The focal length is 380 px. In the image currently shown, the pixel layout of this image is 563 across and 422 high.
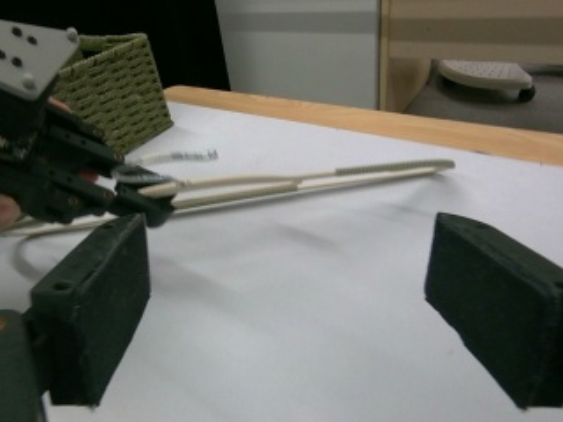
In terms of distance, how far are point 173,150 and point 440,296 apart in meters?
0.42

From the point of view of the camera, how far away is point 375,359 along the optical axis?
0.23m

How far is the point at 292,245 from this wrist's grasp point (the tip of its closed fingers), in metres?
0.20

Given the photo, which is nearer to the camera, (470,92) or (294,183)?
(294,183)

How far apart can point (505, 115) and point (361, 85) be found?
1.970ft

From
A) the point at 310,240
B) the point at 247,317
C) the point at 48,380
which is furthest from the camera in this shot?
the point at 310,240

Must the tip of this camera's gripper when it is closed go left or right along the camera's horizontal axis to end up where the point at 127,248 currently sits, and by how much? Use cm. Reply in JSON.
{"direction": "left", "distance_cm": 3.5}

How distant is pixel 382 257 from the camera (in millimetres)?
290

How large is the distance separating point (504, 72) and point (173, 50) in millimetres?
1356

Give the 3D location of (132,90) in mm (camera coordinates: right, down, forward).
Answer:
(-184, -149, 459)

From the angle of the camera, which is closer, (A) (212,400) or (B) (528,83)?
(A) (212,400)

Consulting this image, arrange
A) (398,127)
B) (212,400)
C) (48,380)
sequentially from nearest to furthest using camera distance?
(48,380) < (212,400) < (398,127)

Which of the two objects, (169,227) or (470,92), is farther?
(470,92)

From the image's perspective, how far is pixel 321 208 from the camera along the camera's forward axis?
13.54 inches

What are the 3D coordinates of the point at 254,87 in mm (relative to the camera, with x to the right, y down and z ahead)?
(-131, -587, 1803)

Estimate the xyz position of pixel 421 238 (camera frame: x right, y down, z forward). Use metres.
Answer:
(0.106, 0.021, 0.301)

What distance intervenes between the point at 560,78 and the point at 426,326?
2.01 metres

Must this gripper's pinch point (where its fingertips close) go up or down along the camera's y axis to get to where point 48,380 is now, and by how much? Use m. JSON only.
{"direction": "down", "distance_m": 0.023}

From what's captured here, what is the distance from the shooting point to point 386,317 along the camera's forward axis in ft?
0.82

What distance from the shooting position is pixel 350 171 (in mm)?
355

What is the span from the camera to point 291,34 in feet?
5.06

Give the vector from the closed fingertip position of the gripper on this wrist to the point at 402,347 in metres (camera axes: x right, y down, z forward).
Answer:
(0.071, 0.075, 0.121)

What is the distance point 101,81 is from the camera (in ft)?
1.39

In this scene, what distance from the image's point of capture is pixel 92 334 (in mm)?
67

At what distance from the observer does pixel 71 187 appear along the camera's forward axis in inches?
8.50

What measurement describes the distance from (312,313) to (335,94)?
57.77 inches

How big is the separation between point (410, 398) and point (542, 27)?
1328 millimetres
